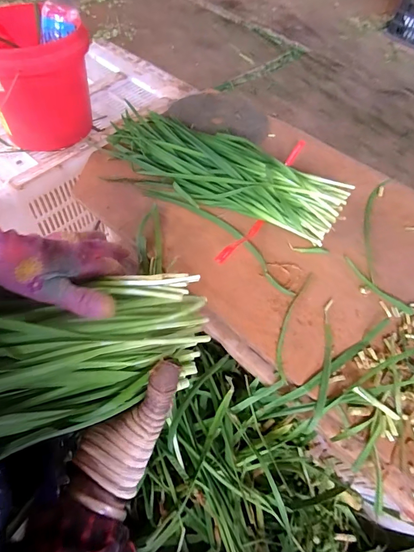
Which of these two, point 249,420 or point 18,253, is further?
point 249,420

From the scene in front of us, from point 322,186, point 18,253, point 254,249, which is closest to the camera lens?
point 18,253

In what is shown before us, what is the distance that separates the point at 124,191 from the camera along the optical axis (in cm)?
56.4

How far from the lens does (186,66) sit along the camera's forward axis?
1.549 meters

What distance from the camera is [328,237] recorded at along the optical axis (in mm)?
565

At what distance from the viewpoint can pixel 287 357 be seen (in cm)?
45.4

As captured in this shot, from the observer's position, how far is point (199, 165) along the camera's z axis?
586mm

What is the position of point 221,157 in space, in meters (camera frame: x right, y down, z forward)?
(0.021, -0.205, 0.584)

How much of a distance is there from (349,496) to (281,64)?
71.32 inches

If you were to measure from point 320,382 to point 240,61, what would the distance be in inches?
65.38

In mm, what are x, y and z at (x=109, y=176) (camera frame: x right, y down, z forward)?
(-176, -180, 595)

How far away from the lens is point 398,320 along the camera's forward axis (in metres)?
0.505

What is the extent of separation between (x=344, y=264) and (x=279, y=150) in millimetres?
279

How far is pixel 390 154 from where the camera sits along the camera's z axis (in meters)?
1.359

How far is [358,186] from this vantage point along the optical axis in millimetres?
648

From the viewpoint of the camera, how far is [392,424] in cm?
43.0

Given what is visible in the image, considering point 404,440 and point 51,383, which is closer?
point 51,383

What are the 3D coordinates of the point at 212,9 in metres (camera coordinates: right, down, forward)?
(0.029, -1.637, 2.010)

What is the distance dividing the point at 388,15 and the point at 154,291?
274.1 centimetres

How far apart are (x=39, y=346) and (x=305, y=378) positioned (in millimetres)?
306

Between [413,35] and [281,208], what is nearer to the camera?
[281,208]

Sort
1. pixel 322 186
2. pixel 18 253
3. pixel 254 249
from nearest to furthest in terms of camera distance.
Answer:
pixel 18 253 → pixel 254 249 → pixel 322 186

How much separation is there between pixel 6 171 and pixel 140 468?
54.8cm
